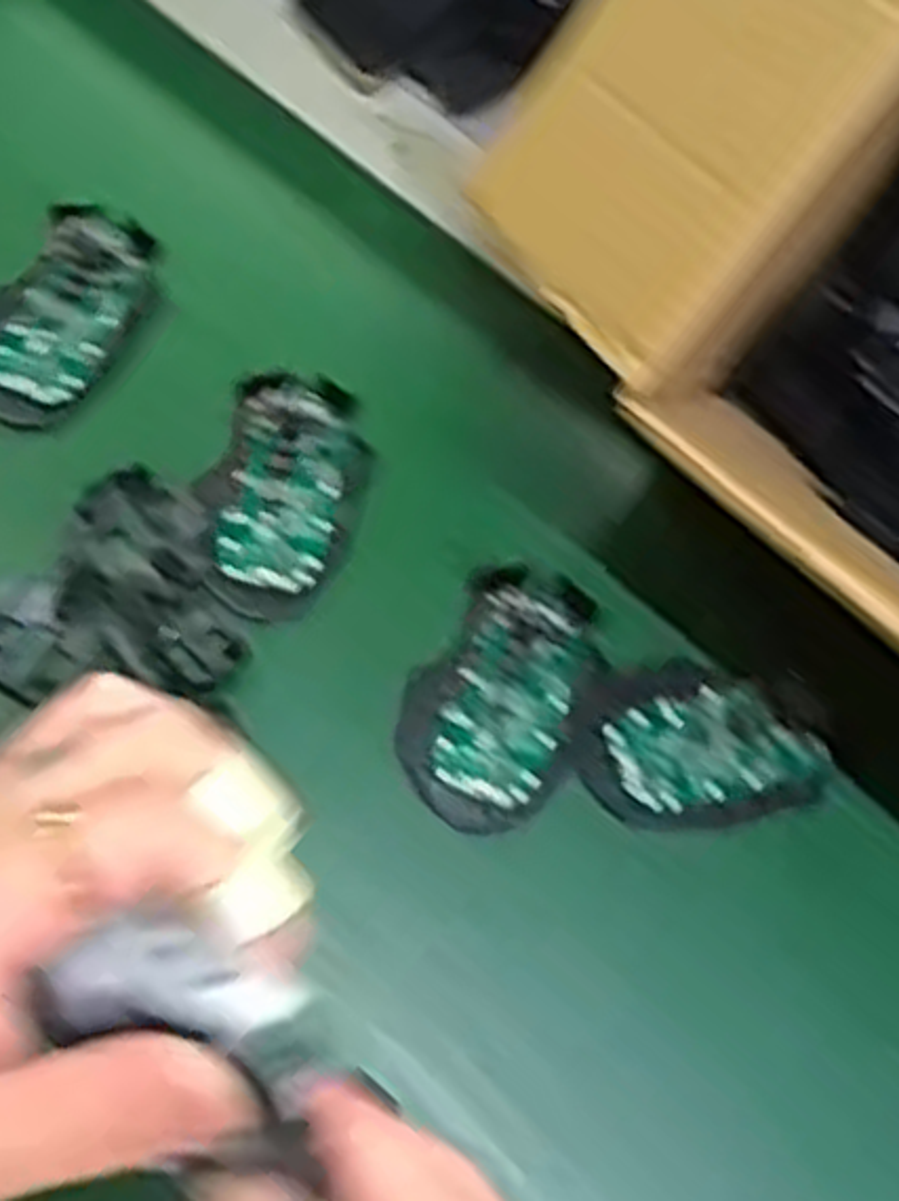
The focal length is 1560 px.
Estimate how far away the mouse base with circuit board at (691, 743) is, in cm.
66.6
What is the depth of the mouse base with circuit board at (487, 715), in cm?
66.7
